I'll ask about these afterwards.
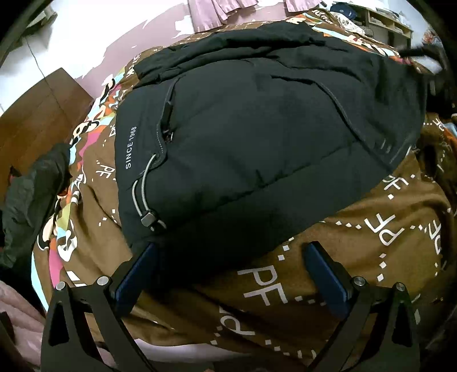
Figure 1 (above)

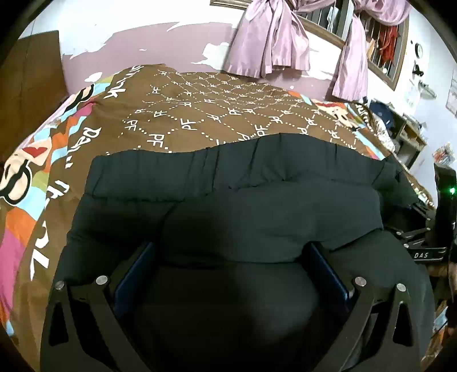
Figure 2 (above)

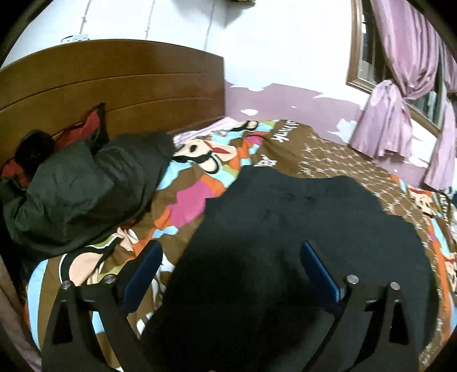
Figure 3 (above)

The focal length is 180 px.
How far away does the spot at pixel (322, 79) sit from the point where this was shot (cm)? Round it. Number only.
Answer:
84
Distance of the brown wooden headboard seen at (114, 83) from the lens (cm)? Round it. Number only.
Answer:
43
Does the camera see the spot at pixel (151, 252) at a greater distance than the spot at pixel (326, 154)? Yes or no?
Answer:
No
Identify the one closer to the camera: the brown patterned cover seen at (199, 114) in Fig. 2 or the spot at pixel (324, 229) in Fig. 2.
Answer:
spot at pixel (324, 229) in Fig. 2
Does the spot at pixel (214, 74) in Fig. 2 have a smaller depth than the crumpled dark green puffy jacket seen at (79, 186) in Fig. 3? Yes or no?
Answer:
No
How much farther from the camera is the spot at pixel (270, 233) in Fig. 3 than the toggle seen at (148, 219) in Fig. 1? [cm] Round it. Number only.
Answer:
6
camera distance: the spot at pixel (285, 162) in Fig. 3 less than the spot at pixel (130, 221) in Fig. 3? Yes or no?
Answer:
No
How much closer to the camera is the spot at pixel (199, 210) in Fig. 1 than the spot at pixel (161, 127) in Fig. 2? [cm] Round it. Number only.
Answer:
15
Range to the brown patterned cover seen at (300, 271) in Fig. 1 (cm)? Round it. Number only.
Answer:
9
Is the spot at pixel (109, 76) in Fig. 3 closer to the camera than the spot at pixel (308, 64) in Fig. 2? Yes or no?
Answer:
Yes
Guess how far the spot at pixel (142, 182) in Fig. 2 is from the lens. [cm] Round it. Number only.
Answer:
13
